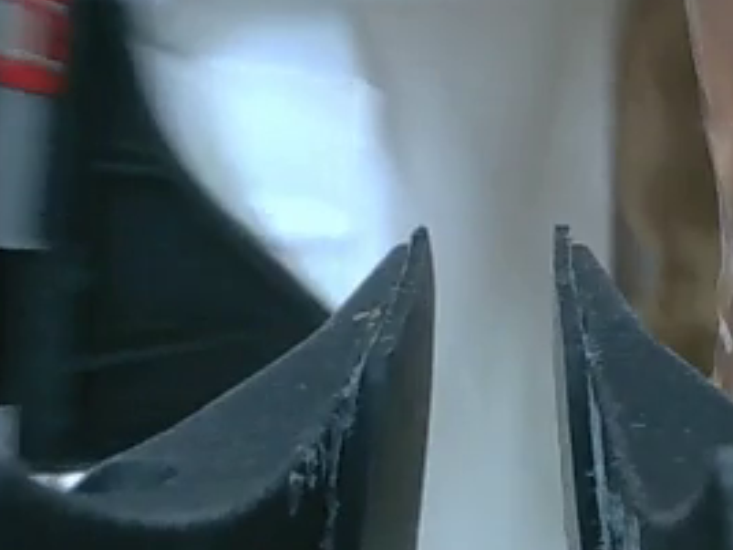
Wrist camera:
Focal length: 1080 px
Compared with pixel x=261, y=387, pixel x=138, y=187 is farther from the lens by 122 mm.
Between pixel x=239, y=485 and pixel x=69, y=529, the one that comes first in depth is pixel x=69, y=529.
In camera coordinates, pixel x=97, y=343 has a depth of 225 mm.
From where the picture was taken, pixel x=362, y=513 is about 104 mm away.
